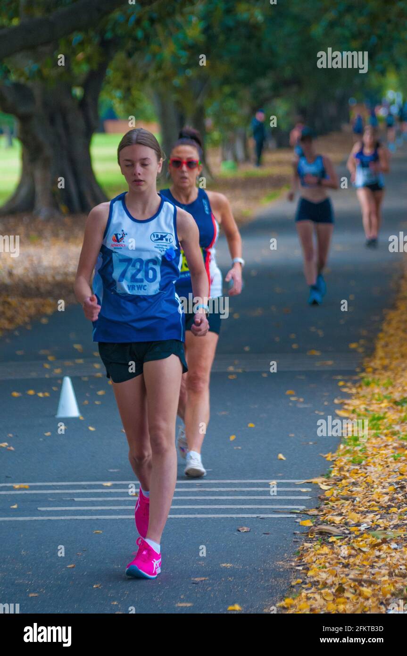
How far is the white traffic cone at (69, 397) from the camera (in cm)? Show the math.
Edges: (66, 376), (68, 418)
Physical span ≈ 31.3 cm
Span in pixels = √((68 - 66)² + (418 - 376)²) = 42 px
Focal length ≈ 1140 px
Depth = focal length · physical span / span in pixels = 1140 · 31.3 / 42 = 849.6 cm
